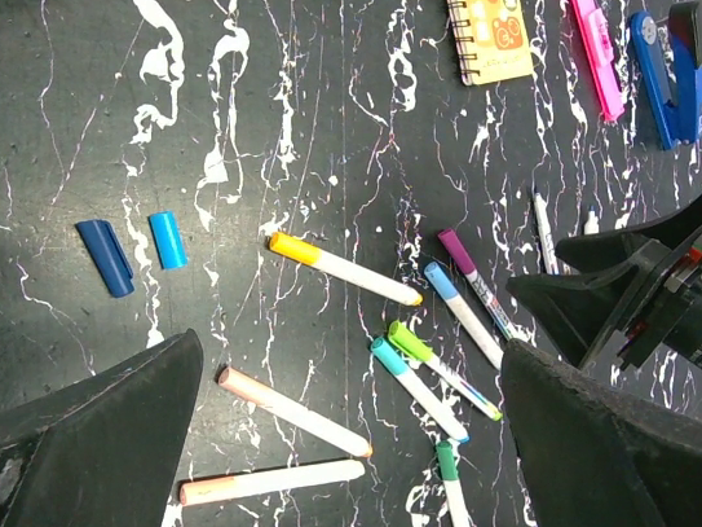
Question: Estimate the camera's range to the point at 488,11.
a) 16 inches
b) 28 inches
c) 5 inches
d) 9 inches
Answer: a)

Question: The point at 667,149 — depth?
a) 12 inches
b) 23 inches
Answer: b)

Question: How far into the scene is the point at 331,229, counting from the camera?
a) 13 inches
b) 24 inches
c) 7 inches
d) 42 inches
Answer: a)

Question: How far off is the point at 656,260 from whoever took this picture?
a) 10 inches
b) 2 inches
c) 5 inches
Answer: a)

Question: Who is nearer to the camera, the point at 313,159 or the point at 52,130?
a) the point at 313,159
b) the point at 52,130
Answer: b)

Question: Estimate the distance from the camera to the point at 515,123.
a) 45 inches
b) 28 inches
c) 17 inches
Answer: c)

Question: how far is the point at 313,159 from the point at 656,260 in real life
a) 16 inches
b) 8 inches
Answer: b)

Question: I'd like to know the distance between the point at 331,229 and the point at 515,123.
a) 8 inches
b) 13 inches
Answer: a)

